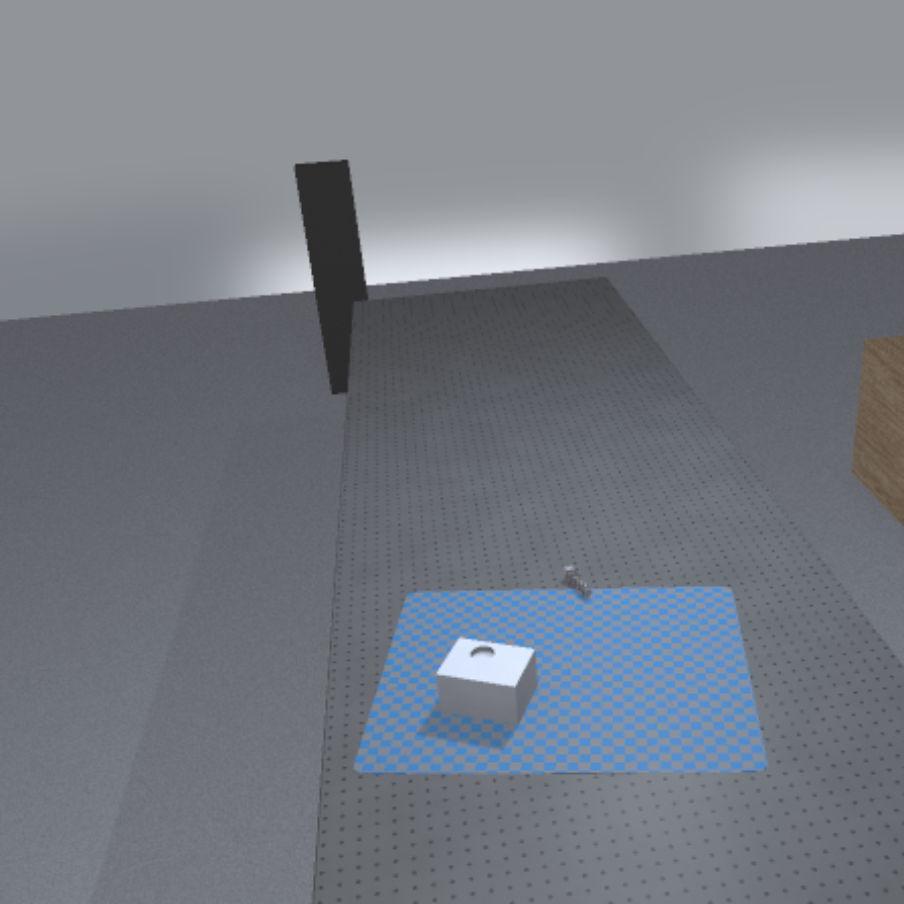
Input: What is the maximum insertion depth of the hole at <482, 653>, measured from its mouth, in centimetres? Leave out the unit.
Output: 0.7
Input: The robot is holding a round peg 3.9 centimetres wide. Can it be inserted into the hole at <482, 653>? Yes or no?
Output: no
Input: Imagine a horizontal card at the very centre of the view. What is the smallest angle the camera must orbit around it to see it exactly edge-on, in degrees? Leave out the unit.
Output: 25
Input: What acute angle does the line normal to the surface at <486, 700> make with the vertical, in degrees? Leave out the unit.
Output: 90
